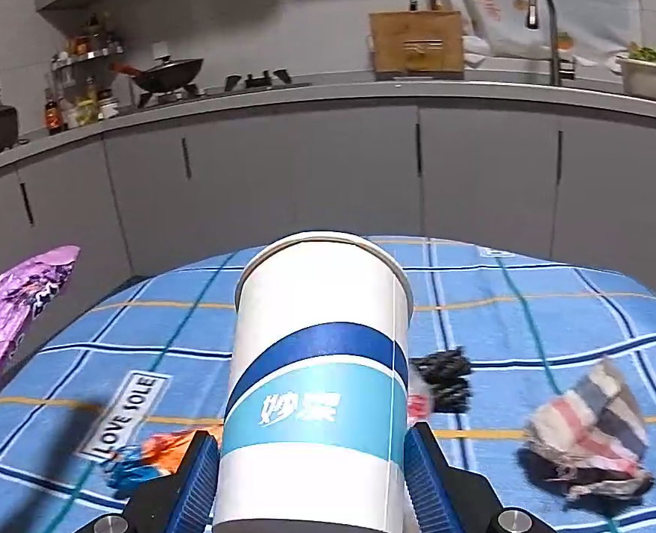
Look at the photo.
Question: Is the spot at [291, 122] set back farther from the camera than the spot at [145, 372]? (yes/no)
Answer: Yes.

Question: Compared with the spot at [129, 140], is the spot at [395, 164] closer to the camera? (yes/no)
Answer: Yes.

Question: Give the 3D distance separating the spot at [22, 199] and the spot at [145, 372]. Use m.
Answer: 1.4 metres.

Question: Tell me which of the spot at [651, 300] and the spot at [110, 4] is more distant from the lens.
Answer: The spot at [110, 4].

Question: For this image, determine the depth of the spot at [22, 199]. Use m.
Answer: 1.3 metres.

